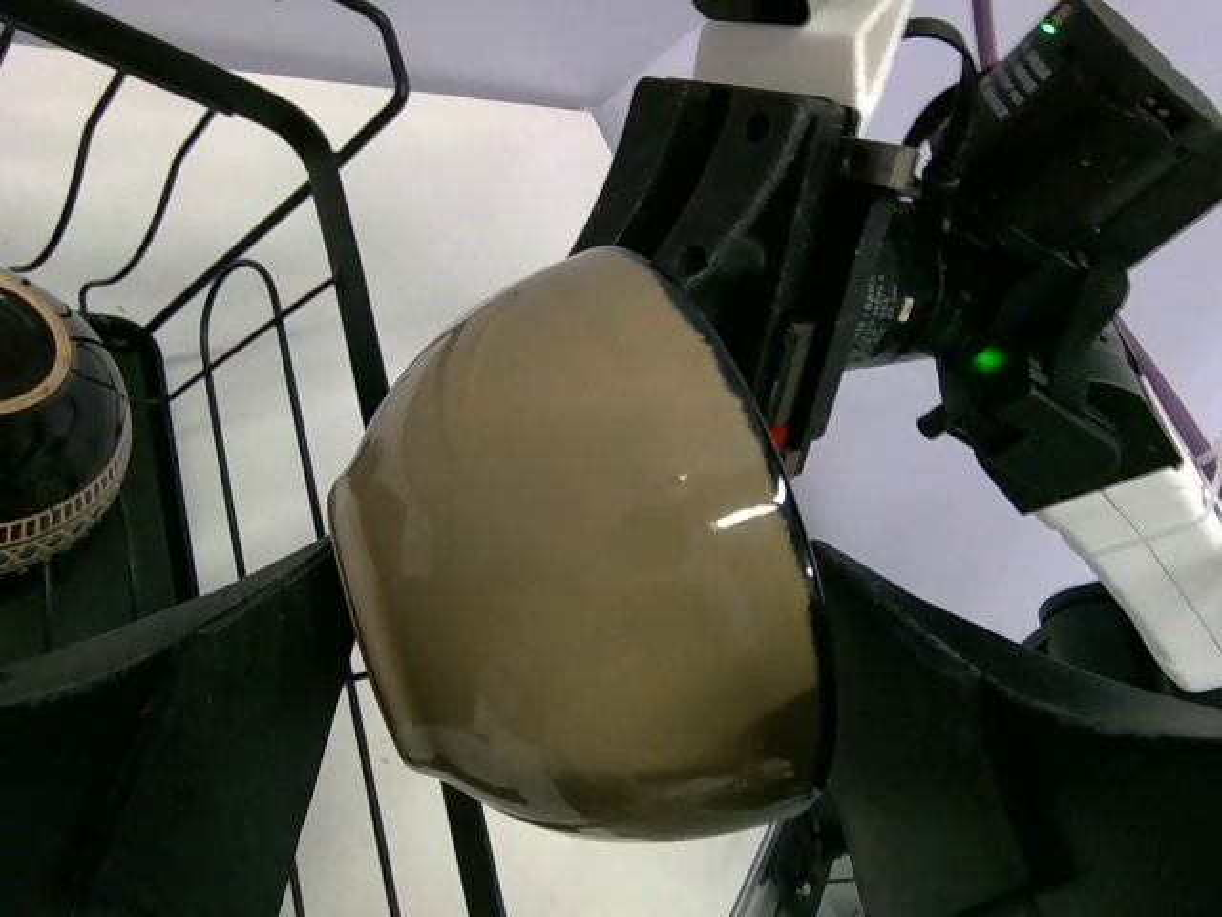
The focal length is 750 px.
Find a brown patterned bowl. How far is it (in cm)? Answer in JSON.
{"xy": [65, 415], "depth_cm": 23.2}
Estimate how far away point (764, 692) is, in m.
0.100
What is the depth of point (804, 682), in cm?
10.1
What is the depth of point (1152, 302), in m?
0.686
